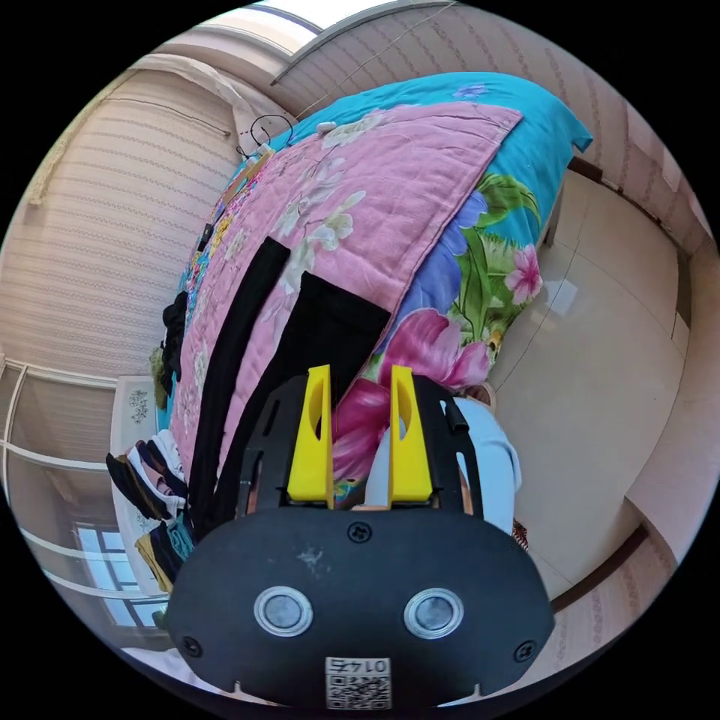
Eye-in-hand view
Of point 221,362 and point 421,196, the shallower in depth is point 421,196.
Measured from the camera, point 255,337 is 27.4 cm away.
Point 289,454 sits 6.9 cm from the camera.
